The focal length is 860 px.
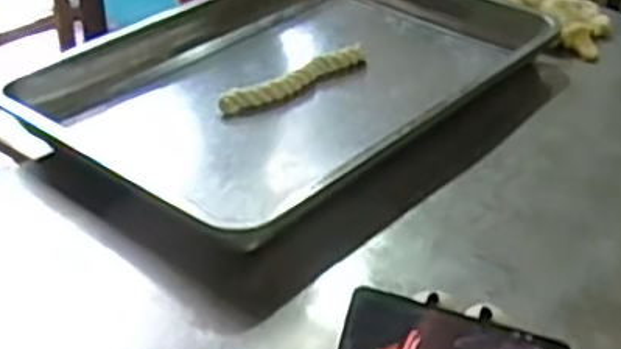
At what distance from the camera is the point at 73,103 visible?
1.082 meters

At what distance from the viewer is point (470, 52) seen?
1157 millimetres

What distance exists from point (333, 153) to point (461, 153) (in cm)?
14.5

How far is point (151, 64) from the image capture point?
1153mm

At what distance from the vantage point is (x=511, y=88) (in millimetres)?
1096

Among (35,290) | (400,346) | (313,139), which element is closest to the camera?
(400,346)

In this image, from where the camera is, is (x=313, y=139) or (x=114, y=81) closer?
(x=313, y=139)

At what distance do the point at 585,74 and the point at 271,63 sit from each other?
42.0 cm

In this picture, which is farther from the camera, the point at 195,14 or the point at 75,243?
the point at 195,14

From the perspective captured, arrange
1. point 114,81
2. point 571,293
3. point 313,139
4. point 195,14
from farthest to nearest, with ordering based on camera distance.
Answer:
point 195,14, point 114,81, point 313,139, point 571,293

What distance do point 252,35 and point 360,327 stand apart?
67.0 centimetres

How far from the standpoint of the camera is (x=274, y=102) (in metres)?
1.063

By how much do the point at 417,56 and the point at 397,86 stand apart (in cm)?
8.2

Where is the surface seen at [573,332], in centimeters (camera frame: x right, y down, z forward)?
(22.7, 13.6, 73.4)

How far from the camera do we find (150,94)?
1115mm

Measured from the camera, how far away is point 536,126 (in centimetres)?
100.4

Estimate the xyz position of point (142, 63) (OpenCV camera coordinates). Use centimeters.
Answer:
(-22.0, -14.6, 114.8)

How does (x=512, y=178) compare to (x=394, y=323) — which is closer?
(x=394, y=323)

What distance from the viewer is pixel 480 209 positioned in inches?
35.08

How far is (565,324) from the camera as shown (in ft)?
2.430

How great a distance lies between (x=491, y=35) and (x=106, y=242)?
23.25 inches

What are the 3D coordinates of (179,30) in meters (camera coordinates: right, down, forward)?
(-0.179, -0.198, 1.204)

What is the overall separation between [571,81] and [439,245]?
373mm
